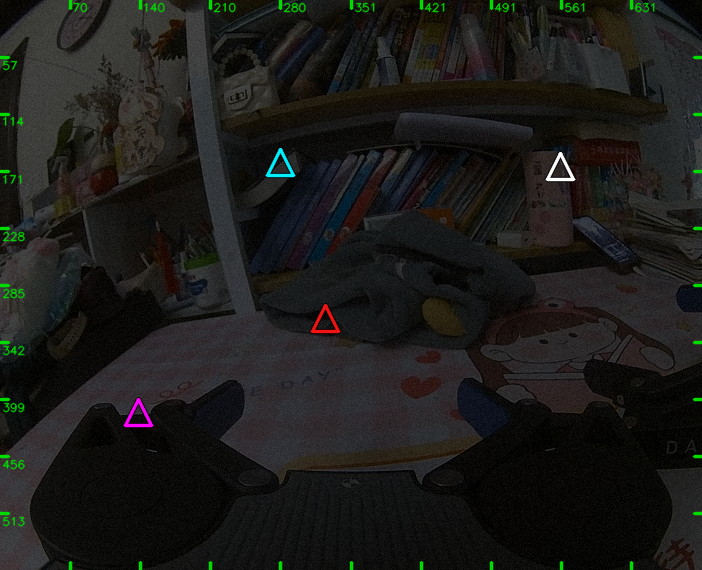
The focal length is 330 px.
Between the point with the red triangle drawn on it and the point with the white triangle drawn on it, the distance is 0.447m.
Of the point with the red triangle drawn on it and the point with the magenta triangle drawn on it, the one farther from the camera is the point with the red triangle drawn on it.
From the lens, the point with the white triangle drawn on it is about 0.424m away.
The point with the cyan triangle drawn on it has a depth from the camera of 0.499m.
